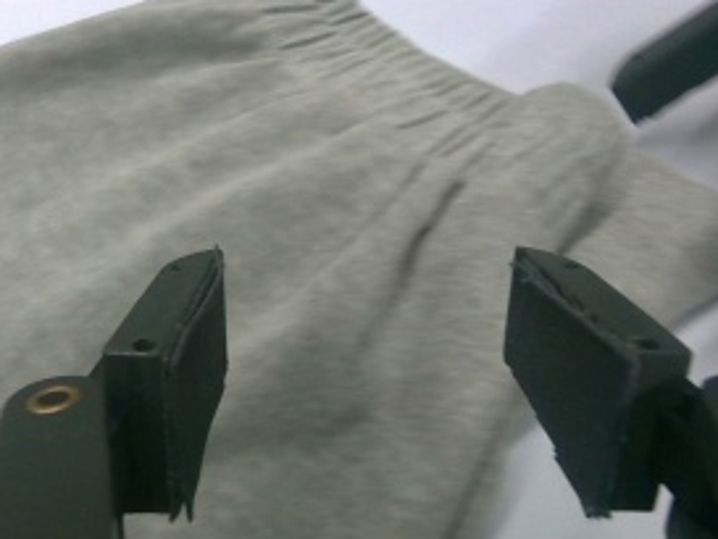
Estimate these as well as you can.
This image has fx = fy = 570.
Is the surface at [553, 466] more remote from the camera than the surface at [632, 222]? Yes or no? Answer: No.
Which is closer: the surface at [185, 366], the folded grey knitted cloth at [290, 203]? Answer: The surface at [185, 366].
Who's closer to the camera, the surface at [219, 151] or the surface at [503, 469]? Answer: The surface at [503, 469].
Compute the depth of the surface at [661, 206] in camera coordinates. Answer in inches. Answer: 7.6 inches.
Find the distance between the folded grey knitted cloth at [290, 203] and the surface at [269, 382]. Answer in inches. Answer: 2.6 inches.
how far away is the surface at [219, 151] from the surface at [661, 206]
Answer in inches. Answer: 6.0 inches.
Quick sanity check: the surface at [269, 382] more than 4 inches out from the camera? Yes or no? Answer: Yes.
